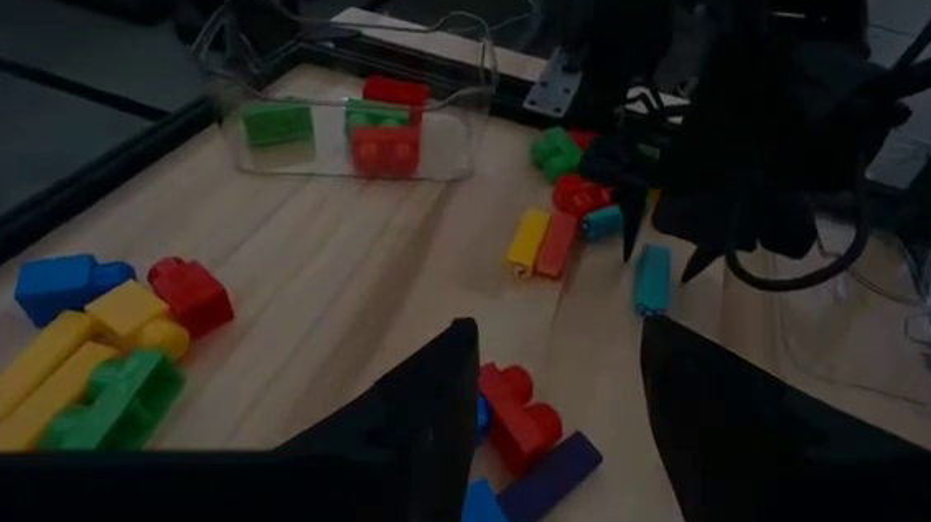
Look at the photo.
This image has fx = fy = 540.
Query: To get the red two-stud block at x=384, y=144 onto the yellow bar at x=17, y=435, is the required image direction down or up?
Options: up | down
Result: down
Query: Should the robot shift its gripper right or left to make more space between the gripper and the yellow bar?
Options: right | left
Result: right
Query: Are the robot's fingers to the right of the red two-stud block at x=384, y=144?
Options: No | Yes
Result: Yes
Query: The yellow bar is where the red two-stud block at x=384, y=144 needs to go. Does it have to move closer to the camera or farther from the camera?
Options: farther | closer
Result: closer
